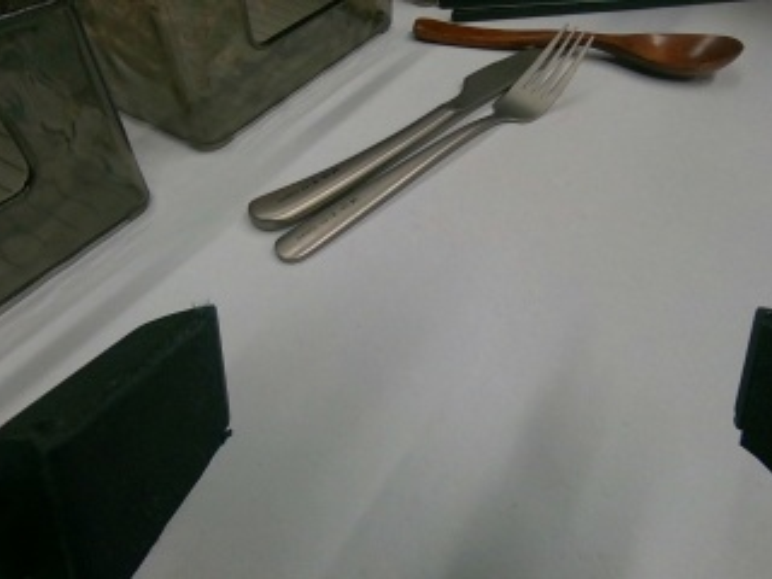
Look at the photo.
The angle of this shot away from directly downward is 37 degrees.
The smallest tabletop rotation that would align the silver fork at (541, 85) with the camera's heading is 41 degrees.
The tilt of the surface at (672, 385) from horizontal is 0 degrees.
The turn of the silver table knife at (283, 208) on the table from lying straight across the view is 46 degrees.
